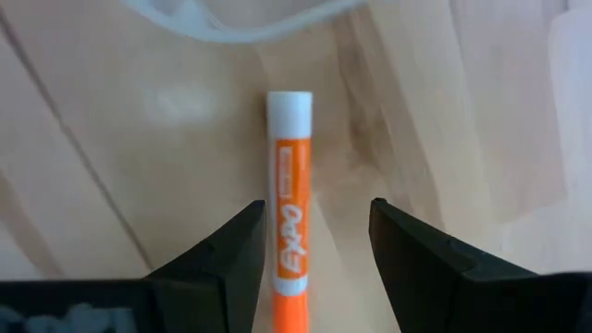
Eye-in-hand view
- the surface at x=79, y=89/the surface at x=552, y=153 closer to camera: The surface at x=79, y=89
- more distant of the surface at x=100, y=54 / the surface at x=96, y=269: The surface at x=96, y=269
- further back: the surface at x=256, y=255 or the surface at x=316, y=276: The surface at x=316, y=276
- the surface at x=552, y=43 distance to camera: 15 centimetres
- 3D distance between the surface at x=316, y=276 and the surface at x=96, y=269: 11 centimetres
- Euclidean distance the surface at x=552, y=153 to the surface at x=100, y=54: 23 centimetres
